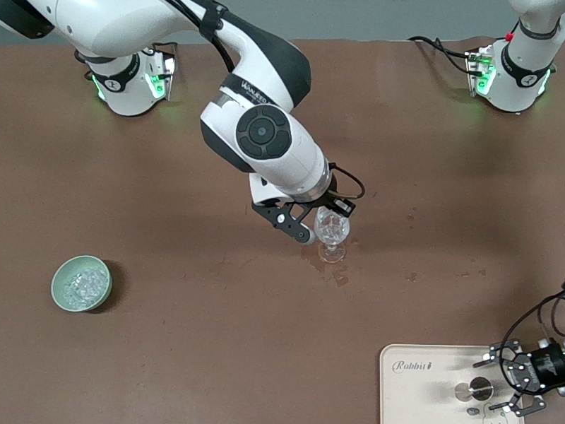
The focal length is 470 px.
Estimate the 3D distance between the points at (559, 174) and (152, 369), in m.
1.119
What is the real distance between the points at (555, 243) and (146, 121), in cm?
112.0
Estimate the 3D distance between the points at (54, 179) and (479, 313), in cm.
113.5
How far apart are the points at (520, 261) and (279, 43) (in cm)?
79.8
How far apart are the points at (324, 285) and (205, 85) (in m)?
0.693
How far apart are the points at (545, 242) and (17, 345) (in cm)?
127.7
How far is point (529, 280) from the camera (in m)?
1.108
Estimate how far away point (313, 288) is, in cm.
111.1
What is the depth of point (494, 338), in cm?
105.7
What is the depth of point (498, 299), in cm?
109.0
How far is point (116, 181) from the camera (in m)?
1.230
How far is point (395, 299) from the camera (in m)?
1.100
